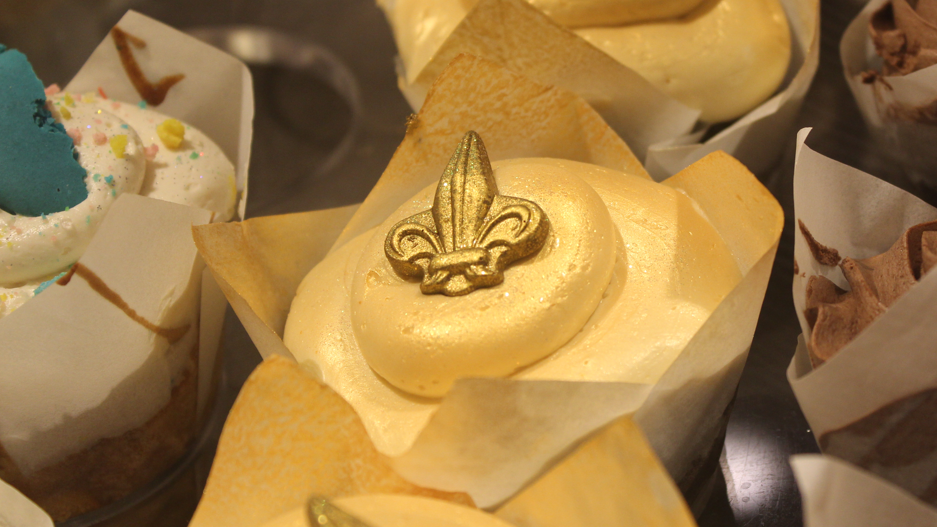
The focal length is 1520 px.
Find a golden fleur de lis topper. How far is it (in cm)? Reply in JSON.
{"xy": [466, 228], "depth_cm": 23.6}
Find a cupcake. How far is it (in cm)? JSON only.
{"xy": [515, 285], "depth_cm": 23.3}
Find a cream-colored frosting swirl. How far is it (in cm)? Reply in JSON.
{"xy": [536, 312], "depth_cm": 23.1}
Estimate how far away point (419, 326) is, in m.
0.229
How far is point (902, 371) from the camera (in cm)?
21.4
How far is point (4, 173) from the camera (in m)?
0.245
